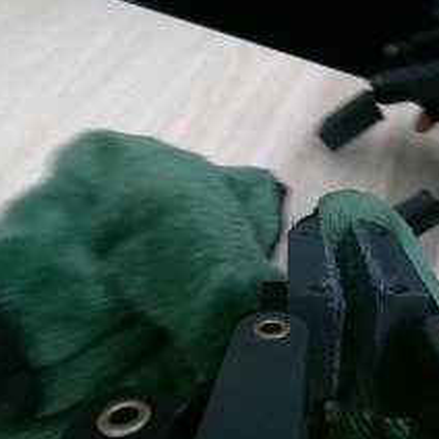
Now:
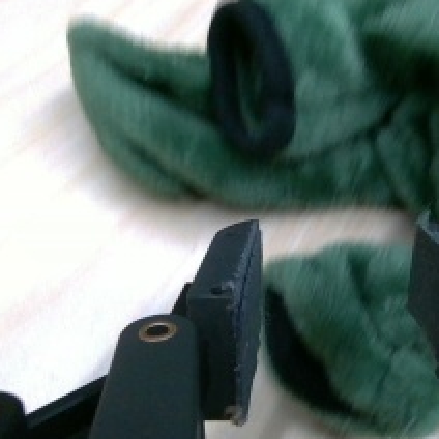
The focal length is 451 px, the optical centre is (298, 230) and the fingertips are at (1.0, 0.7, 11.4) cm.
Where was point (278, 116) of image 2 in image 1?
[19, 386]
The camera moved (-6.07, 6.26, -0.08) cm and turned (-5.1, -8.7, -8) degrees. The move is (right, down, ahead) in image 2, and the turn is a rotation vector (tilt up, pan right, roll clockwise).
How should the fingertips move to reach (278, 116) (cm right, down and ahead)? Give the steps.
Same point in image 1: (19, 386)
Lens distortion: small
Corrected for the turn = (19, 386) rotated by (5.1, 8.7, 8) degrees = (97, 301)
Shift in y = 301 - 116 = 185 px
Pixels from centre = 301 - 230 = 71 px
Depth = (focal length * move down - pixels from centre * move ahead) / shift = (451 * 6.26 - 71 * (-0.08)) / 185 = (2823.26 - (-5.68)) / 185 = 2828.94 / 185 = 15.3 cm
Right of the camera = (x - centre x) * depth / focal length = (278 - 298) * 15.3 / 451 = -0.7 cm
Down from the camera = (y - centre y) * depth / focal length = (116 - 230) * 15.3 / 451 = -3.9 cm
From the fingertips = (right, down, depth) - fingertips = (-0.7, -3.9, 15.3) - (1.0, 0.7, 11.4) = (-1.7, -4.6, 3.9) cm
Would the fingertips close on that exact spot? no
